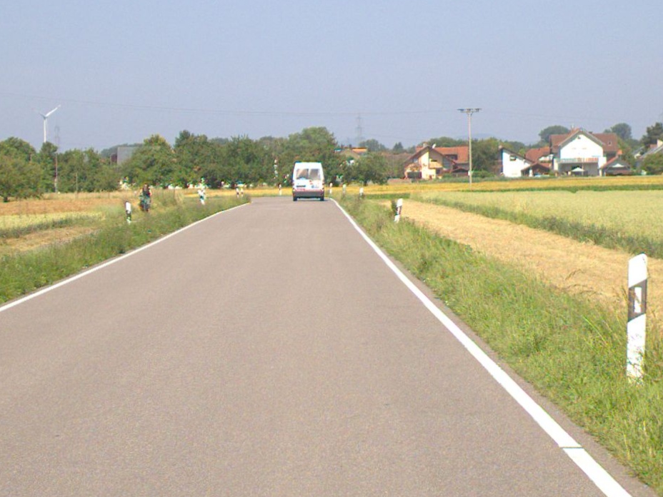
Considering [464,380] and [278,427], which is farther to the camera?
[464,380]

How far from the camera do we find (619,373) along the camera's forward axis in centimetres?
1693

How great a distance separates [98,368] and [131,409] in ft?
12.7

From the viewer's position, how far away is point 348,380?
731 inches

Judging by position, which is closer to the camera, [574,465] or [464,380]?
[574,465]

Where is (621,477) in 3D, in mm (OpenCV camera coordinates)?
(1504, 1179, 12712)

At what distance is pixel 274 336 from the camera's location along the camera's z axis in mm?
23780

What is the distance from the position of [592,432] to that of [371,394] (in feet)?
9.18

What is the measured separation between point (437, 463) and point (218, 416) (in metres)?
2.77

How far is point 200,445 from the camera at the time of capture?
14.2 metres

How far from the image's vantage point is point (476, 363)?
20246 millimetres

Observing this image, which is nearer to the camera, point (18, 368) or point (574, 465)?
point (574, 465)

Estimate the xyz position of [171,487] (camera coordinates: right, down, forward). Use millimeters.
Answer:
(-791, 1178, 12173)

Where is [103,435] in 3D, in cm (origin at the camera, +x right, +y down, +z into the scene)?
(-140, 114, 1500)

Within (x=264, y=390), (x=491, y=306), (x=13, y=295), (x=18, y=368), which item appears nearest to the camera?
(x=264, y=390)

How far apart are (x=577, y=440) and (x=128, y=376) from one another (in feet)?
19.2

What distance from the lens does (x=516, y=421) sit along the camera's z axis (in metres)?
15.6

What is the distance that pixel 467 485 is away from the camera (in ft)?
40.5

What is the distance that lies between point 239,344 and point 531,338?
2827mm

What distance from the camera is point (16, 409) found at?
16954 mm

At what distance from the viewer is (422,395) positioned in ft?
57.4

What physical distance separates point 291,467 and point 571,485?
1.58 m

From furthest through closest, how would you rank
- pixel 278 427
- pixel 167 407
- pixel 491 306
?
pixel 491 306 → pixel 167 407 → pixel 278 427
